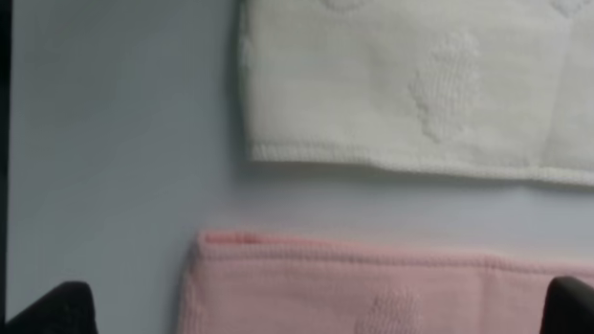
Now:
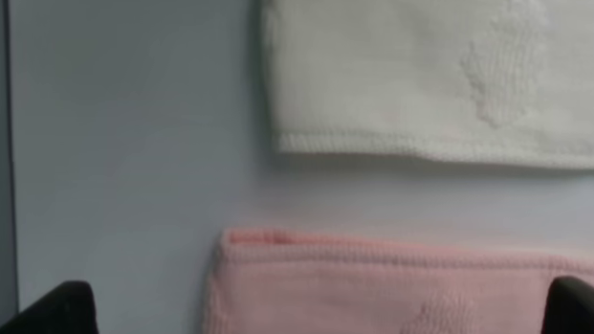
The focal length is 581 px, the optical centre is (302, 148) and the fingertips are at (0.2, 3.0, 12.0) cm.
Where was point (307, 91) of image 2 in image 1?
[277, 108]
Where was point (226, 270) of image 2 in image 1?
[201, 266]
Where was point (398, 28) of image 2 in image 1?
[355, 56]
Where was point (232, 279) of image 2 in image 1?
[207, 275]
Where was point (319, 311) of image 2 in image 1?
[284, 304]
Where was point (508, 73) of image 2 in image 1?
[447, 96]
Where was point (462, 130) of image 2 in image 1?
[409, 144]
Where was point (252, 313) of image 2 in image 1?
[224, 306]
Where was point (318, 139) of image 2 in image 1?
[286, 149]
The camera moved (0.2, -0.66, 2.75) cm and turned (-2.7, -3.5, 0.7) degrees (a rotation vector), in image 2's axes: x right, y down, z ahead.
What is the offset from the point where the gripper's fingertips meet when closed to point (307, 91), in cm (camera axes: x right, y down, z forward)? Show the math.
Same point in image 1: (277, 108)
Lens distortion: small, but there's too little parallax to triangulate reliably
Depth by eye ≈ 18.0 cm
Right of the camera = (x - centre x) · depth / focal length = (307 - 302) · 18.0 / 581 = 0.2 cm
Down from the camera = (y - centre y) · depth / focal length = (91 - 148) · 18.0 / 581 = -1.8 cm
Offset = (right, down, depth) - fingertips = (0.2, -1.8, 18.0) - (0.2, 3.0, 12.0) = (0.0, -4.8, 6.0) cm
Would the fingertips close on that exact spot? no
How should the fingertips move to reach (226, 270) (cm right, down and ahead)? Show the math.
Same point in image 1: (201, 266)
Lens distortion: small
With the camera's turn undone = (201, 266) rotated by (2.7, 3.5, -0.7) degrees = (239, 238)
Disparity in y = 238 - 270 = -32 px
Pixels from centre = 238 - 148 = 90 px
Depth = (focal length · move down - pixels from centre · move ahead) / disparity = (581 · (-0.66) - 90 · 2.75) / (-32) = (-383.46 - 247.5) / (-32) = -630.96 / (-32) = 19.7 cm
Right of the camera = (x - centre x) · depth / focal length = (226 - 302) · 19.7 / 581 = -2.6 cm
Down from the camera = (y - centre y) · depth / focal length = (270 - 148) · 19.7 / 581 = 4.1 cm
Offset = (right, down, depth) - fingertips = (-2.6, 4.1, 19.7) - (0.2, 3.0, 12.0) = (-2.8, 1.1, 7.7) cm
Would the fingertips close on that exact spot? no
